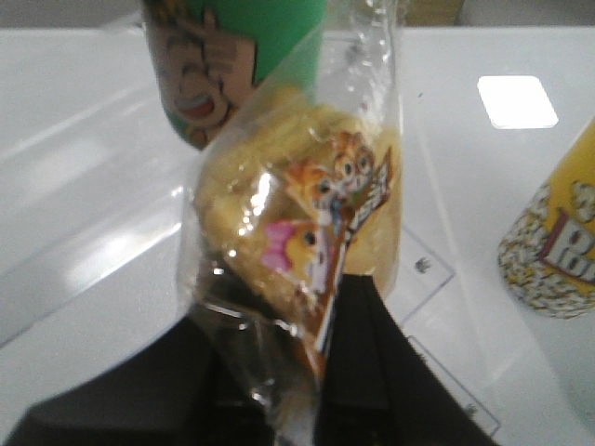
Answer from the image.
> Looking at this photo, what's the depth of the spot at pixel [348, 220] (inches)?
Roughly 4.7 in.
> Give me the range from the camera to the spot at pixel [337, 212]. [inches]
4.5 in, roughly.
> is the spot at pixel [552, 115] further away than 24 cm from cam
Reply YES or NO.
YES
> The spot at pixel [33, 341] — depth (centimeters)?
Approximately 33.7 cm.
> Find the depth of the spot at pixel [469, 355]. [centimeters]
Around 35.1 cm.
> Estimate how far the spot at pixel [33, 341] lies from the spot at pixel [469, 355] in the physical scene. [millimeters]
Close to 326 mm.
